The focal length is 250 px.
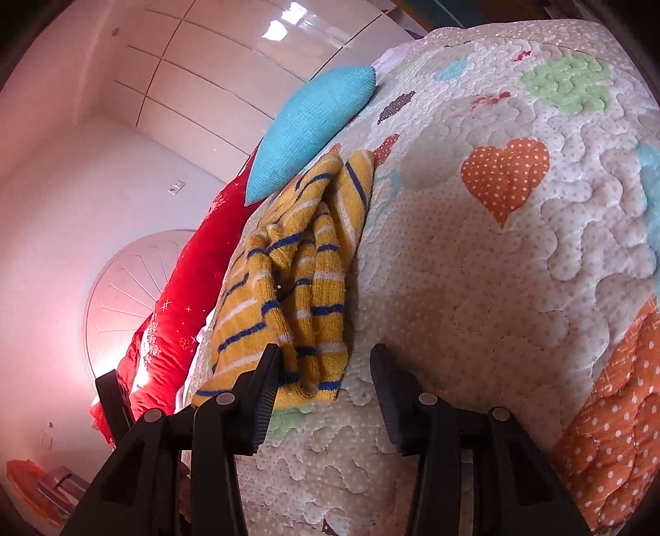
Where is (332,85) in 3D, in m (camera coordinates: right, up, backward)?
(0.012, 0.387, -0.382)

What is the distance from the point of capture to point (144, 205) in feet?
5.21

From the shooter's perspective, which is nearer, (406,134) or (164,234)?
(406,134)

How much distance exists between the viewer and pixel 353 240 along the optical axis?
0.610 ft

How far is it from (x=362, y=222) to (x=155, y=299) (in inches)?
64.59

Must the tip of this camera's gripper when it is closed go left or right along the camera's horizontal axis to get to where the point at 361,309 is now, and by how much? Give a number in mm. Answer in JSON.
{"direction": "right", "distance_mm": 20}

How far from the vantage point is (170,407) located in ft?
1.79

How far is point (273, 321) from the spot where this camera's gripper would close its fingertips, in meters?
0.03

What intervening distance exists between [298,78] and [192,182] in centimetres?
133.7

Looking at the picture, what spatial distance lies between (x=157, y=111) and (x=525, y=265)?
2796 mm

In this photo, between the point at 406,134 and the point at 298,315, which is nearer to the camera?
the point at 298,315

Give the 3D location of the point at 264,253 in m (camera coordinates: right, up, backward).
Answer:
(-0.040, 0.020, -0.162)

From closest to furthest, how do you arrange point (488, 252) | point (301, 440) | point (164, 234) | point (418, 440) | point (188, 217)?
point (418, 440) < point (488, 252) < point (301, 440) < point (164, 234) < point (188, 217)

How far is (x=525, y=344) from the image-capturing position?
6.5 centimetres

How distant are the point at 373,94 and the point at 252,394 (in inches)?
23.27

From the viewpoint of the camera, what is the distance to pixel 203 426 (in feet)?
0.20

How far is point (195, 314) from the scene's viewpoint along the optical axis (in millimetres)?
661

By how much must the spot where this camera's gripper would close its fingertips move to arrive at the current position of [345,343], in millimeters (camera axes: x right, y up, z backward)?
(10, 1, -18)

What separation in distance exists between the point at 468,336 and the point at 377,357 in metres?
0.04

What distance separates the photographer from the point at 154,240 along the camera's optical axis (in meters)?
1.51

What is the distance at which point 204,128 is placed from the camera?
1795 mm

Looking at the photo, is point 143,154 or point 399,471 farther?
point 143,154

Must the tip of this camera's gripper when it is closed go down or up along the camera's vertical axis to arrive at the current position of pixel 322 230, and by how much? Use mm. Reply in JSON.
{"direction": "up", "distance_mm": 73}

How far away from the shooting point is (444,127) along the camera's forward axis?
161mm

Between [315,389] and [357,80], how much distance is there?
50.0 cm

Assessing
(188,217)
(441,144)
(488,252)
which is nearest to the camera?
(488,252)

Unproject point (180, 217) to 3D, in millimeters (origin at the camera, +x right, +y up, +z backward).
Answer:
(-1199, 547, -1786)
